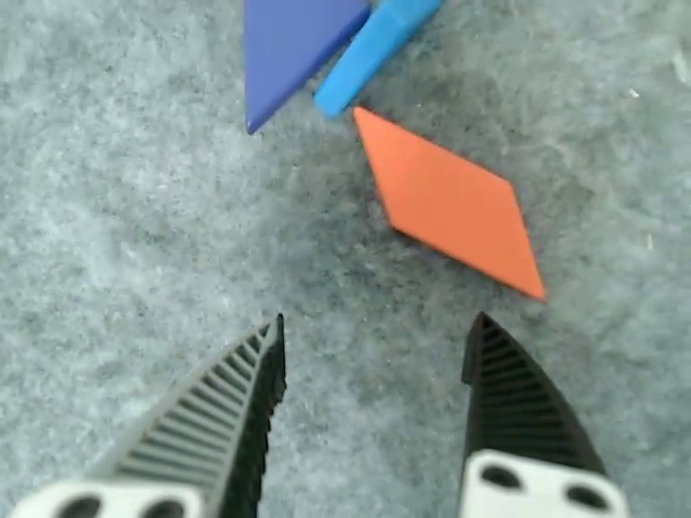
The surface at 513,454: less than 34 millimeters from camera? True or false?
False.
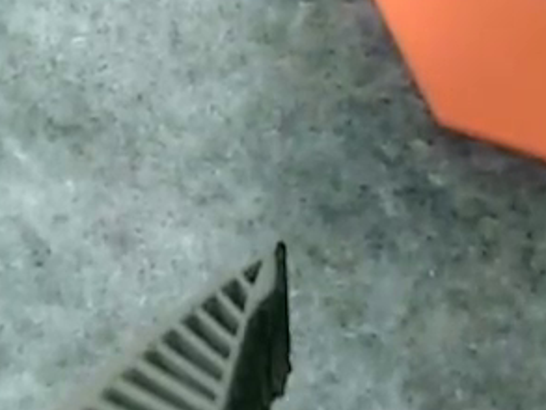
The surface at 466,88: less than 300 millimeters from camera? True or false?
True.
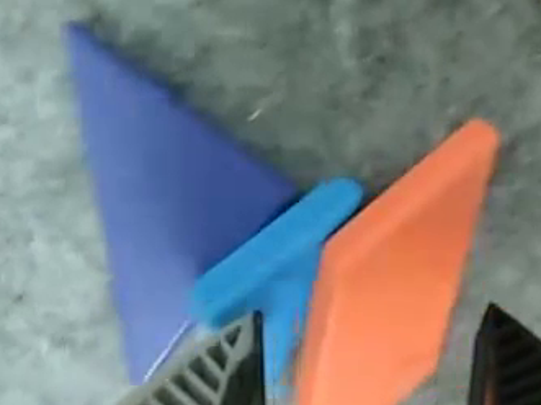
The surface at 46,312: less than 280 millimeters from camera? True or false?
True.
